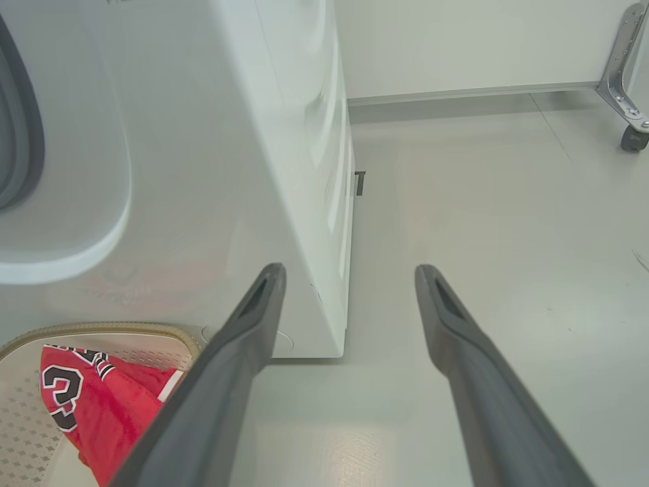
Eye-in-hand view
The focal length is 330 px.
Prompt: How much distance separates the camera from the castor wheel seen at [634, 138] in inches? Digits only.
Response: 24.5

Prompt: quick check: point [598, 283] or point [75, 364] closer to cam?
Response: point [75, 364]

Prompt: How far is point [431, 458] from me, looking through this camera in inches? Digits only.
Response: 14.1

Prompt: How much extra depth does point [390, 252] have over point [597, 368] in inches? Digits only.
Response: 6.8

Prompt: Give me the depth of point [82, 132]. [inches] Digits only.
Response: 8.4

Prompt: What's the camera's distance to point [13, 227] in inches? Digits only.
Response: 11.8

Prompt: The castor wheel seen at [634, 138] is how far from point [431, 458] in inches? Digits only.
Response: 28.5

